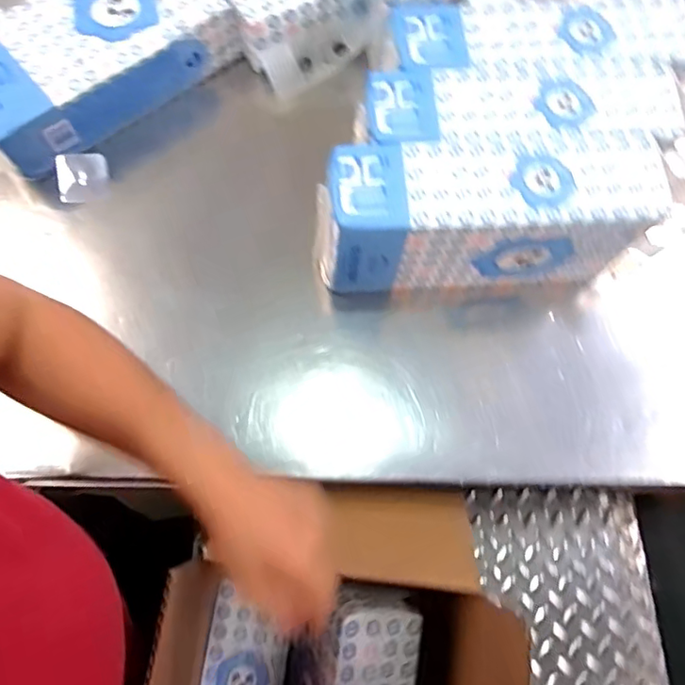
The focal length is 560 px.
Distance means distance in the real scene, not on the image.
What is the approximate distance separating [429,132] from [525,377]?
0.943ft

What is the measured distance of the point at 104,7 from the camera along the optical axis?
64.7 cm

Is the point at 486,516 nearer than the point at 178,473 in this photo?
No

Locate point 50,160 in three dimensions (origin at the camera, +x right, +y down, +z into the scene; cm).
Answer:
(-34.5, -21.6, 65.4)

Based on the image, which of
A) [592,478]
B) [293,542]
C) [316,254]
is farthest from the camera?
[316,254]

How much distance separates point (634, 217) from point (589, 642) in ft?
2.102

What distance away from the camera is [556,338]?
2.091ft

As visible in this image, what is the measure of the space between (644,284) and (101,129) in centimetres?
70.3

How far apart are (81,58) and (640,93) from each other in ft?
1.988

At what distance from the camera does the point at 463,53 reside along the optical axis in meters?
0.550

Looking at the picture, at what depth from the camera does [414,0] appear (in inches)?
22.60

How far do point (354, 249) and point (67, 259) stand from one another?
0.348m

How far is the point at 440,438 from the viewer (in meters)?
0.603

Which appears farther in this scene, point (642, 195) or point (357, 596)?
point (357, 596)

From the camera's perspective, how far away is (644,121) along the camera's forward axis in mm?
528

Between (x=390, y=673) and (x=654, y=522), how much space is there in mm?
967

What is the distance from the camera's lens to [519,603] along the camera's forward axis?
2.761ft

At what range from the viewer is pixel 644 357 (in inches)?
26.76

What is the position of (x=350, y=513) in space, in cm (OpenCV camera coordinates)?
(0.9, 16.5, 56.9)

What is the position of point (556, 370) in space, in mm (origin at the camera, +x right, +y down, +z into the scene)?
(237, 30, 623)

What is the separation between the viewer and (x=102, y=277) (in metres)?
0.643

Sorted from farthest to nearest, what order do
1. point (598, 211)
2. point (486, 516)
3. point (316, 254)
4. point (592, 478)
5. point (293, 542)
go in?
point (486, 516) > point (316, 254) > point (592, 478) > point (598, 211) > point (293, 542)

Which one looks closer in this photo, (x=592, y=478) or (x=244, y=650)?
(x=592, y=478)
